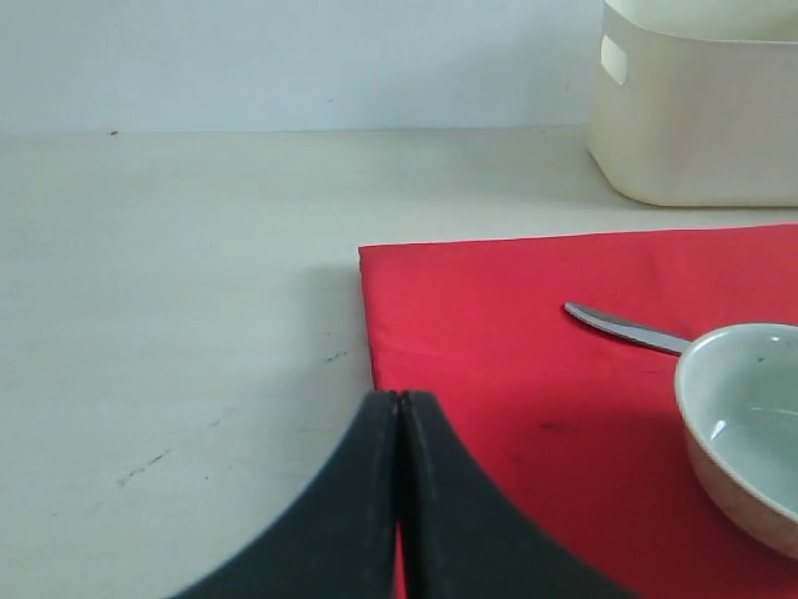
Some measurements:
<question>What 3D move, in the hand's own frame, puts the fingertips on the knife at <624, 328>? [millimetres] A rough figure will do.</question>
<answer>The gripper should go 133 mm right, 88 mm down and 230 mm forward.</answer>
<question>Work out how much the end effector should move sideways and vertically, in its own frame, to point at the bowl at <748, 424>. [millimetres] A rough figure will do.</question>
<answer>To line the gripper up with the bowl at <748, 424> in its own frame, it should move 174 mm right and 108 mm down.</answer>
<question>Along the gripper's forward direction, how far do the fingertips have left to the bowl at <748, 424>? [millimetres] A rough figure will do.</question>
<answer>162 mm forward.</answer>
